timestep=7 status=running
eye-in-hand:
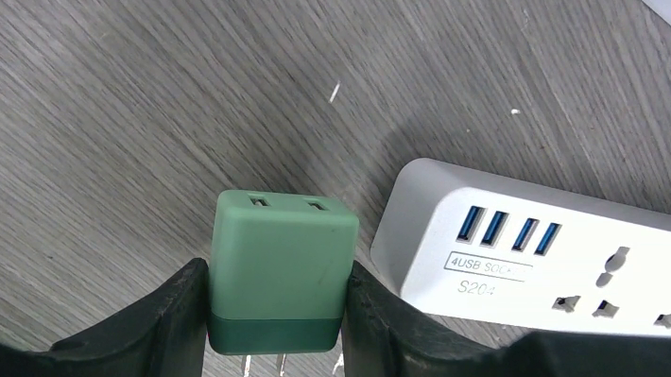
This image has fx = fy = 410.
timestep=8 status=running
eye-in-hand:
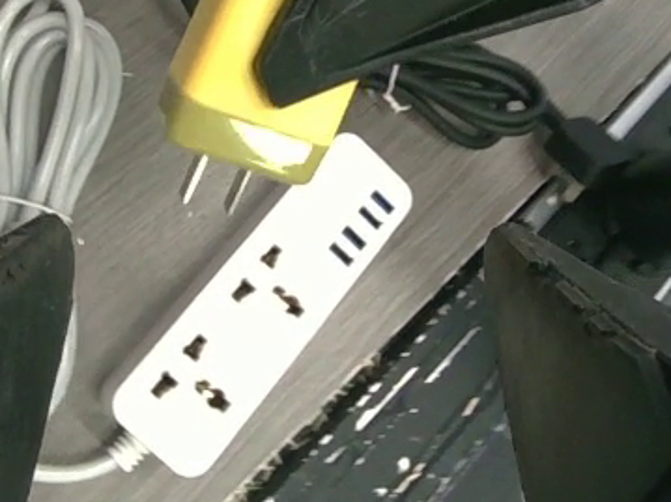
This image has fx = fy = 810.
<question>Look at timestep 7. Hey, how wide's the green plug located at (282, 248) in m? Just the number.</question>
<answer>0.040</answer>
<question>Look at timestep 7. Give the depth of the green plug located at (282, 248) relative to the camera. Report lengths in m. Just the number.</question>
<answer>0.113</answer>
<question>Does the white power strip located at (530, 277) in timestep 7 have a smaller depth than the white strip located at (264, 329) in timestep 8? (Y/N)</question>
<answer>Y</answer>
